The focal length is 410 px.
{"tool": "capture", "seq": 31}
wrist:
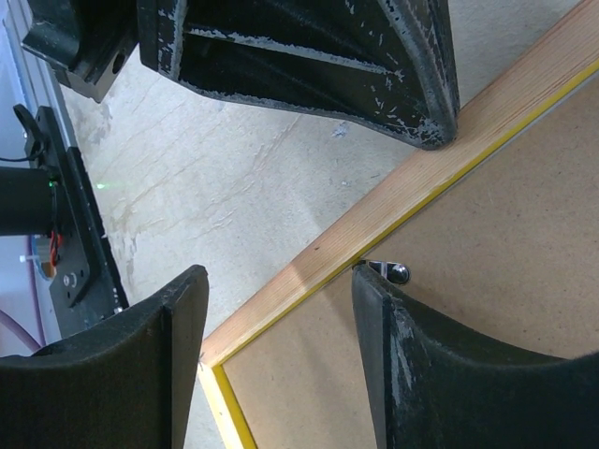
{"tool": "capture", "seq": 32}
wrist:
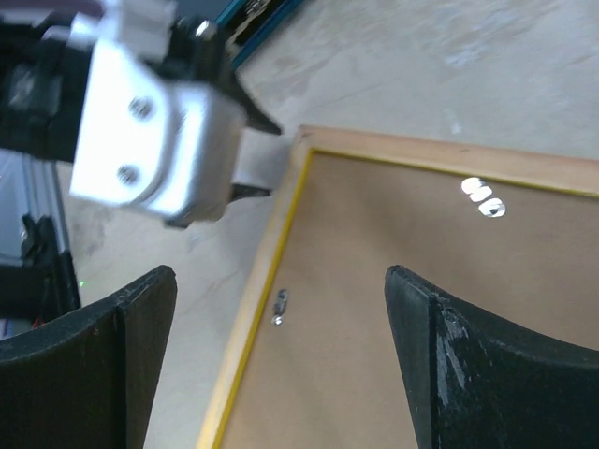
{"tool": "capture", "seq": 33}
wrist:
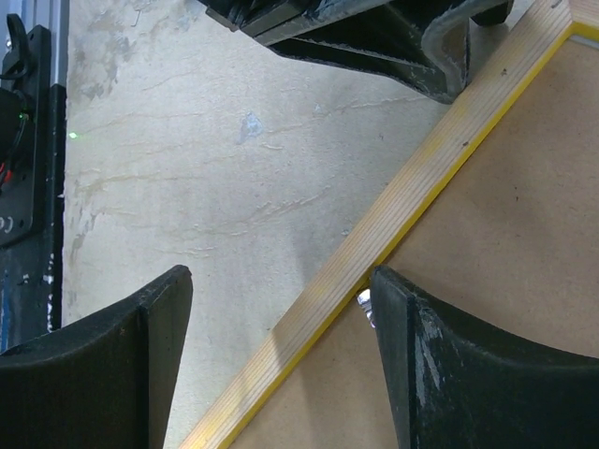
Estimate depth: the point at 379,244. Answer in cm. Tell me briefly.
15 centimetres from the camera.
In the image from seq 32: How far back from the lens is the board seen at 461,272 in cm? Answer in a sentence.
The depth is 21 centimetres.
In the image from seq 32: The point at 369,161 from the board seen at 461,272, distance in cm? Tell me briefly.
approx 9 centimetres
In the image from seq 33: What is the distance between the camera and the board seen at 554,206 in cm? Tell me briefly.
Depth: 13 centimetres.
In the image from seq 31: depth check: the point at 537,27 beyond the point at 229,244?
No.
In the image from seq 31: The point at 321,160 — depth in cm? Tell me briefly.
About 18 centimetres.
